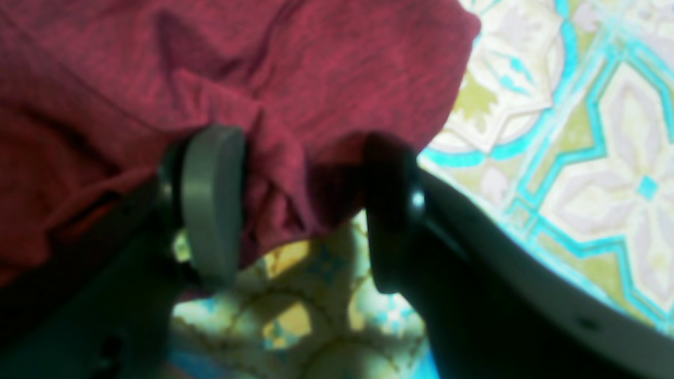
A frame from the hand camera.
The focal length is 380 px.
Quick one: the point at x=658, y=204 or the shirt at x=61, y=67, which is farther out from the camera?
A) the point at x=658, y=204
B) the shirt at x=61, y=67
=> A
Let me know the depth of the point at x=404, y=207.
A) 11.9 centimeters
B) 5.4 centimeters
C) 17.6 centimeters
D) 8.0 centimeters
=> D
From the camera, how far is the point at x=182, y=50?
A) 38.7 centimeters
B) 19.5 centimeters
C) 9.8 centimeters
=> C
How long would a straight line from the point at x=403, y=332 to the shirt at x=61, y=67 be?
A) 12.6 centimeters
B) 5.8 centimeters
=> A
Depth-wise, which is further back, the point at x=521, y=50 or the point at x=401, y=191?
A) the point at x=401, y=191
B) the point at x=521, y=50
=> B
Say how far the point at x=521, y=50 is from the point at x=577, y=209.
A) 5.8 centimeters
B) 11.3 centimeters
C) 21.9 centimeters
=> A
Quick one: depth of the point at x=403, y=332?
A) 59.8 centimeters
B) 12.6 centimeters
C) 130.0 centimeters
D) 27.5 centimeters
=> B
